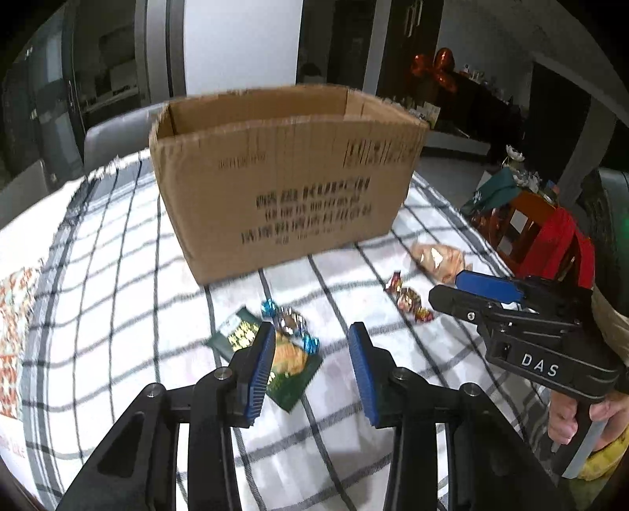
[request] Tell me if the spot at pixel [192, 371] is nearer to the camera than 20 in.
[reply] Yes.
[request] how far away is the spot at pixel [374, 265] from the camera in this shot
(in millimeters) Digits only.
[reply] 264
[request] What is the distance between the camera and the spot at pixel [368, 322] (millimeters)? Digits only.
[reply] 217
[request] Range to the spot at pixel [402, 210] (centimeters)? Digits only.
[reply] 33.7
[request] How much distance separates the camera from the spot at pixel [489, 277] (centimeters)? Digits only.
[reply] 14.9
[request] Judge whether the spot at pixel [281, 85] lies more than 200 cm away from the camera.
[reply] No.
